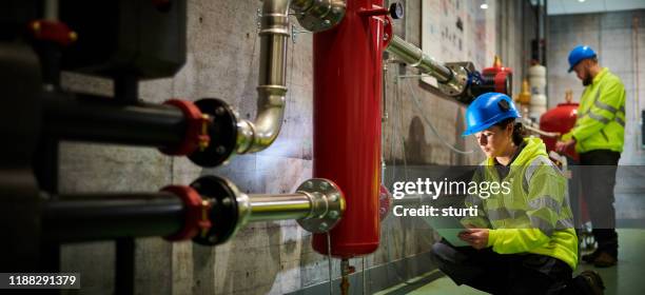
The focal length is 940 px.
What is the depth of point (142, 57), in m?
3.361
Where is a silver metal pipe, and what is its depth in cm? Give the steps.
Location: (294, 205)
Edge pixels: (237, 207), (345, 204)
Size in pixels = √((345 - 237)² + (207 - 204)²) = 108 px
Actual size ≈ 45.2 cm
Distance from the camera = focal length · actual size / size in pixels = 940 · 45.2 / 108 = 393.4 cm
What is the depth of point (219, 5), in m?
4.388
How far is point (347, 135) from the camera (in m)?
4.249
